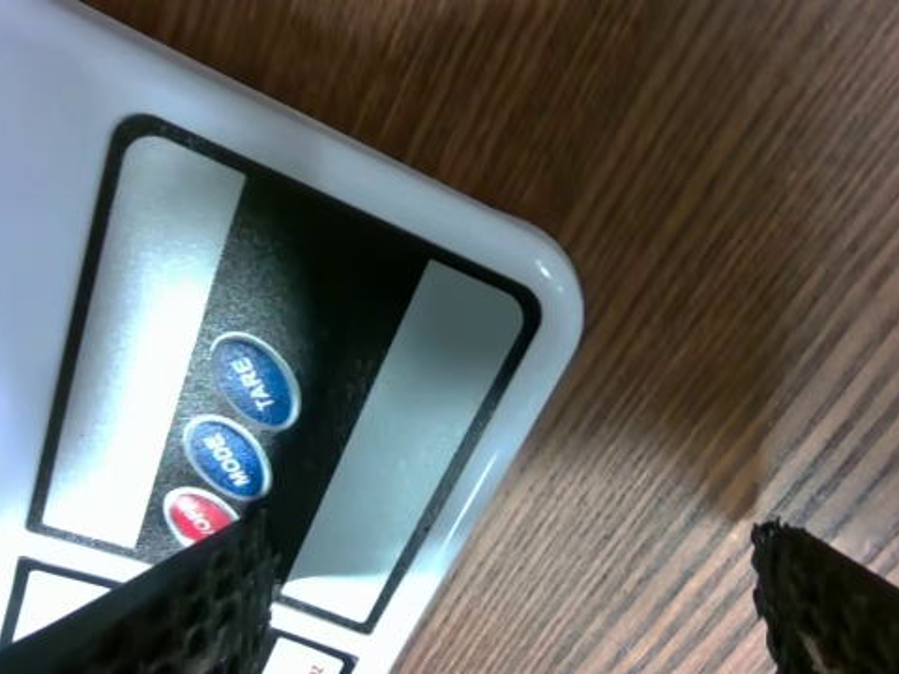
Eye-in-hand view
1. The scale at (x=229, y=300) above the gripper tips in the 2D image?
yes
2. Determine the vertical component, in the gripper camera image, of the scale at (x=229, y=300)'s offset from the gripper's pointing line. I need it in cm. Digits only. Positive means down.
-4.2
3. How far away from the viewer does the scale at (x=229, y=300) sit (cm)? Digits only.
7.8
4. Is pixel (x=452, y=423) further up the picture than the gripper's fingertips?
yes
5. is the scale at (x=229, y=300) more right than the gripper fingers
no
